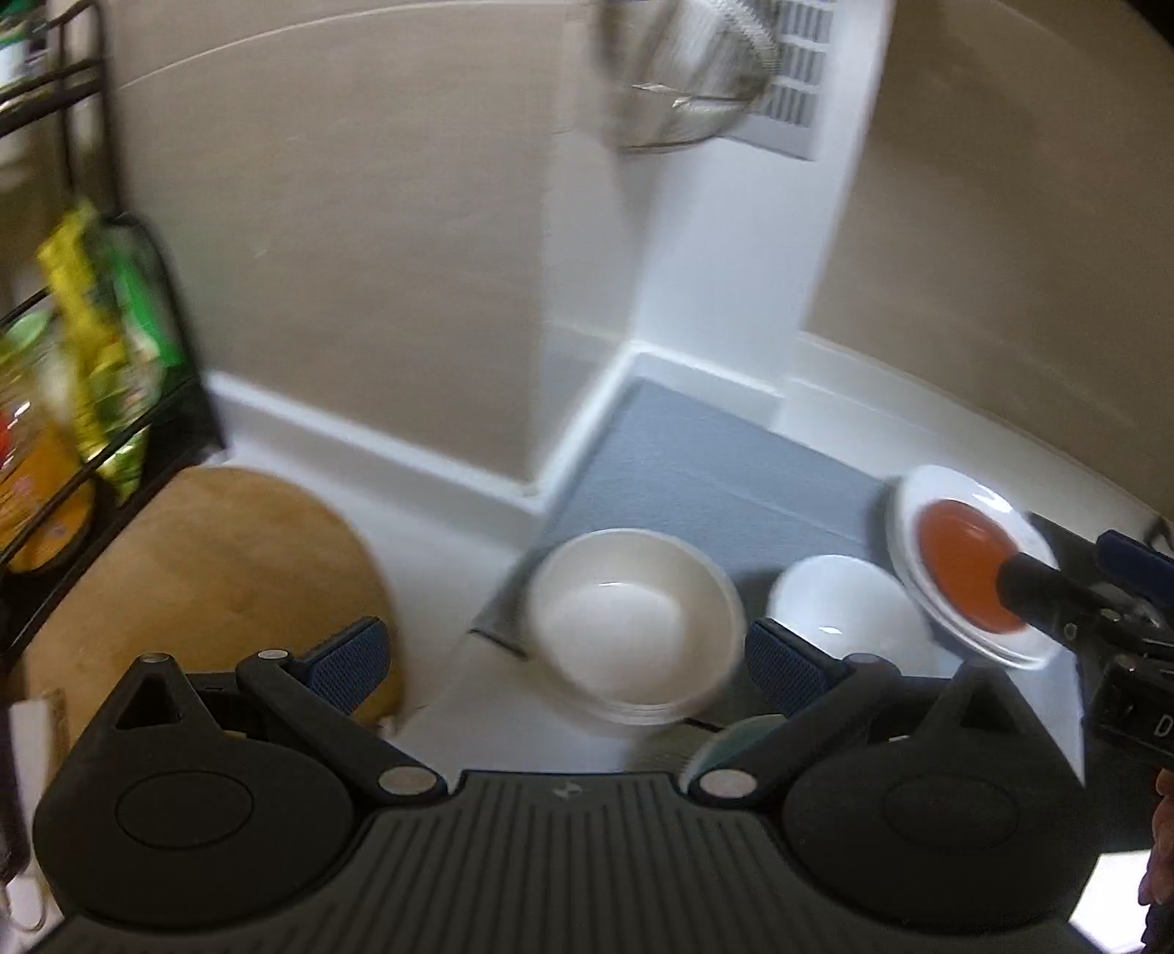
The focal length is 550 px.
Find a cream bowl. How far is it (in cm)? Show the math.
Location: (634, 624)
Edge pixels: (550, 553), (720, 689)
Size in pixels = √((720 - 550)² + (689 - 553)²) = 218 px
Physical size ≈ 12.2 cm
Distance = focal length · physical size / size in pixels = 550 · 12.2 / 218 = 30.8 cm
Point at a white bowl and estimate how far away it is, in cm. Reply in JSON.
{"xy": [843, 613], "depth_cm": 31.7}
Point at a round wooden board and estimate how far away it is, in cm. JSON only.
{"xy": [205, 587], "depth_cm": 29.7}
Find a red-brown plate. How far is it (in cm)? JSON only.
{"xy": [962, 569], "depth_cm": 38.3}
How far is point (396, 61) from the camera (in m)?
0.182
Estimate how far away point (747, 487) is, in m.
0.433
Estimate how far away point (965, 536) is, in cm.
40.6
